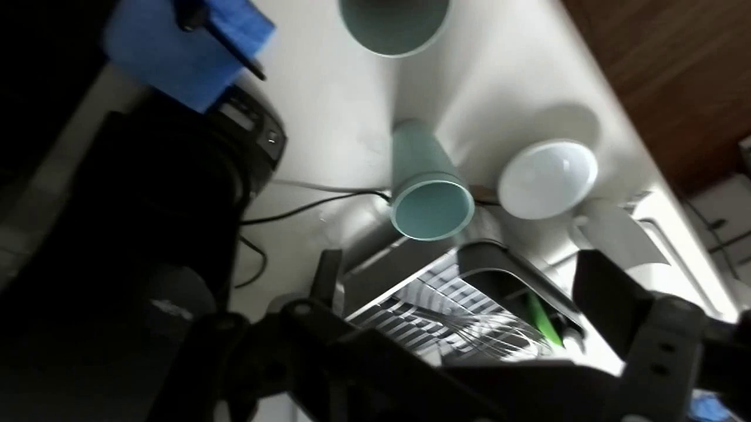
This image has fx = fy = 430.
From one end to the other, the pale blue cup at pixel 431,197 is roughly 0.124 m.
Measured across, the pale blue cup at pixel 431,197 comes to 0.077 m.
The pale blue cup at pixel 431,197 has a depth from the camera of 0.501 m.
